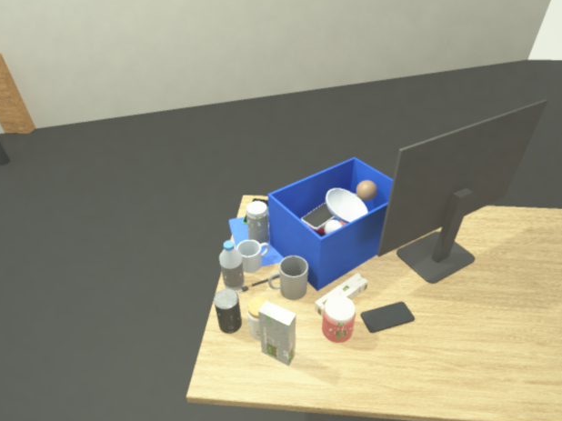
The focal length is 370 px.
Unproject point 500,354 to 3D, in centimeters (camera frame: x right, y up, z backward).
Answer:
(58.3, -38.1, -98.5)

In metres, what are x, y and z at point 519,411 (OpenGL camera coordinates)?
(0.561, -0.472, -0.873)

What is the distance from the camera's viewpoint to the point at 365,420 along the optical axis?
1.51m

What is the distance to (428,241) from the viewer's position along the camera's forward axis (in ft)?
4.29

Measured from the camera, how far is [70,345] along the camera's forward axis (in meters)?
1.79

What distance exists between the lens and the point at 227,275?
3.685 ft

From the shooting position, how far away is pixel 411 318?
106.5 cm

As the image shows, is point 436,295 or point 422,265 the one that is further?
point 422,265

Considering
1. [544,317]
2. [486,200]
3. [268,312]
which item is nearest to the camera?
[268,312]

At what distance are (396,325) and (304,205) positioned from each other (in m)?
0.50

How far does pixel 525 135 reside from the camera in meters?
1.10

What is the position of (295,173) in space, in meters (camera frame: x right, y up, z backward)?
(0.112, 0.293, -2.936)

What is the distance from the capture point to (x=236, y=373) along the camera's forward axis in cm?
95.7

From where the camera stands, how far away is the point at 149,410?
1.56 m

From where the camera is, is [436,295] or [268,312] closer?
[268,312]

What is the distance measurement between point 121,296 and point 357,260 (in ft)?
4.60

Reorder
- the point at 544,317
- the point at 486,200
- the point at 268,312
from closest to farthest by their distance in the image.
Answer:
the point at 268,312 → the point at 544,317 → the point at 486,200

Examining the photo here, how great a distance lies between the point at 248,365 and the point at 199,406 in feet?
2.52

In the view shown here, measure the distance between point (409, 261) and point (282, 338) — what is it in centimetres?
55.7

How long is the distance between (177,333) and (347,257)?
1.08 metres

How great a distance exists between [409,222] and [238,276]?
525 millimetres

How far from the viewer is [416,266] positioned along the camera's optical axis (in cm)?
121.6
